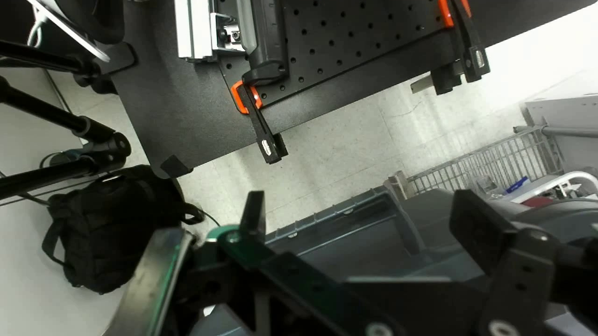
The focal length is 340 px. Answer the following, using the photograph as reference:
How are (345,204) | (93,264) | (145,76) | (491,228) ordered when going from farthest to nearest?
(93,264) > (145,76) > (345,204) > (491,228)

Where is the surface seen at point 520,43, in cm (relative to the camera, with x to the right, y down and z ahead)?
(69.3, -38.9, 107.0)

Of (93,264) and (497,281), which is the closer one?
(497,281)

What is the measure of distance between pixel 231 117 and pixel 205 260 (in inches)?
13.68

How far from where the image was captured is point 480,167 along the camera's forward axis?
1.093 meters

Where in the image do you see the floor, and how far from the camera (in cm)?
(336, 150), 116.7 cm

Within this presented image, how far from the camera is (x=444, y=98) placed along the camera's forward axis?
111.3 cm

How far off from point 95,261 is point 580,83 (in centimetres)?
149.3

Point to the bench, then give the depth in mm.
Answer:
[182,107], 446 mm

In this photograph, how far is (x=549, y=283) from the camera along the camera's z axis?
8.9 centimetres

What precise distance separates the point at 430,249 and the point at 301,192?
96.9 centimetres

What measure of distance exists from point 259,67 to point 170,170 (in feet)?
0.624

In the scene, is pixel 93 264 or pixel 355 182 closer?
pixel 93 264

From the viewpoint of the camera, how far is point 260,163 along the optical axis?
47.23 inches

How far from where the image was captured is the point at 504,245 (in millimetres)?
126

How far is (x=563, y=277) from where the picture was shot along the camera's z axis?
0.114 metres

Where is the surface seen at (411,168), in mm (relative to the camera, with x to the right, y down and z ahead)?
(381, 3, 1149)

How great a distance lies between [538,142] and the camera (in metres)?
1.026

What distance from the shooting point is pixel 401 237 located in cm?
27.3
